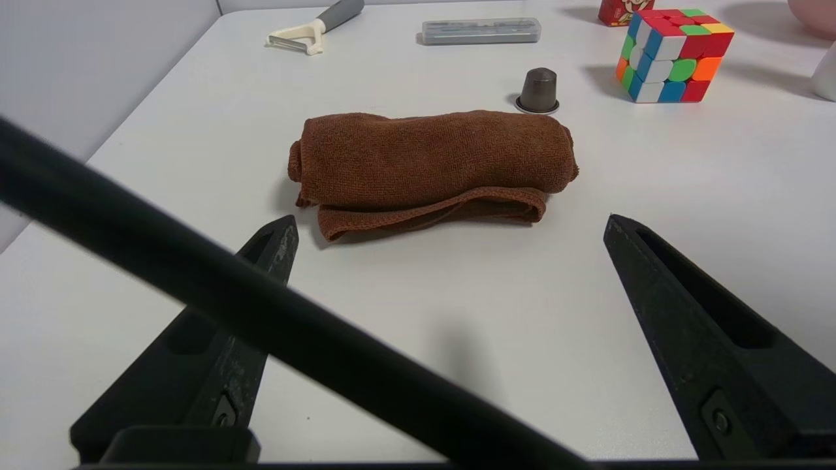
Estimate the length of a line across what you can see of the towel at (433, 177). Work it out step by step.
True span: about 6.3 cm
Opposite edges: (428, 116), (438, 222)
Span in pixels = sqrt((438 - 428)^2 + (222 - 116)^2) = 106 px
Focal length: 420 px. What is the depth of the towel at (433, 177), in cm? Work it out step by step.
Depth = focal length * true span / span in pixels = 420 * 6.3 / 106 = 25.0 cm
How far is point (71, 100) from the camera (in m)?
0.311
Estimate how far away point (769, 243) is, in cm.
23.3
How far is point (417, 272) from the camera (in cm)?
22.7
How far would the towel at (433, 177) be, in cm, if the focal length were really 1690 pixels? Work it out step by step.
Depth = focal length * true span / span in pixels = 1690 * 6.3 / 106 = 100.4 cm
